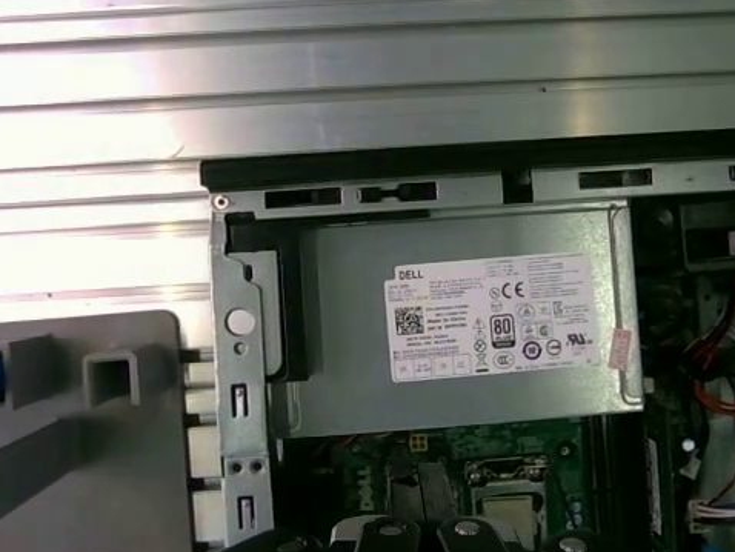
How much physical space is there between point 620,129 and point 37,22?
0.38 m

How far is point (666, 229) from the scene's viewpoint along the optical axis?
0.23m

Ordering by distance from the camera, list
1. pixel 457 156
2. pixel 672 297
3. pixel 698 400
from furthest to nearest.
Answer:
pixel 672 297 → pixel 698 400 → pixel 457 156

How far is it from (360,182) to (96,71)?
25.8cm

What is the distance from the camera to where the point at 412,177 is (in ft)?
0.70

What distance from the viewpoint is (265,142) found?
0.38 metres

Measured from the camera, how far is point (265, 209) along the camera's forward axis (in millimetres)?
214

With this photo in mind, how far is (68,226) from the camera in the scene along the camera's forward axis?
0.38 meters

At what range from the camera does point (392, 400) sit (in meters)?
0.22

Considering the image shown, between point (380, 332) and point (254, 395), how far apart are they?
0.163ft

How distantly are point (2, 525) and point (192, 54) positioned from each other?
311mm

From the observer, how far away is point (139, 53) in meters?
0.38

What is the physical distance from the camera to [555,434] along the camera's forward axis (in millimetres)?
364

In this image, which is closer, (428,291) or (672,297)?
(428,291)

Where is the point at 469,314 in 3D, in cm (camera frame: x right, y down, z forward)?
(3.8, 1.4, 22.3)

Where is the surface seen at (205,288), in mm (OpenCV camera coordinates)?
(-101, 7, 383)

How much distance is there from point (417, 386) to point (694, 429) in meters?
0.23

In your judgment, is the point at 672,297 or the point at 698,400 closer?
the point at 698,400

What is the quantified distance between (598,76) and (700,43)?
0.233ft

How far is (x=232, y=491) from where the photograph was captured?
209 mm

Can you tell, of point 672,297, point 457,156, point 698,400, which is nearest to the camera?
point 457,156

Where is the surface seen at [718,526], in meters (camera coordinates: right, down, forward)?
(0.195, 0.139, 0.337)

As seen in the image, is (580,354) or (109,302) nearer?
(580,354)
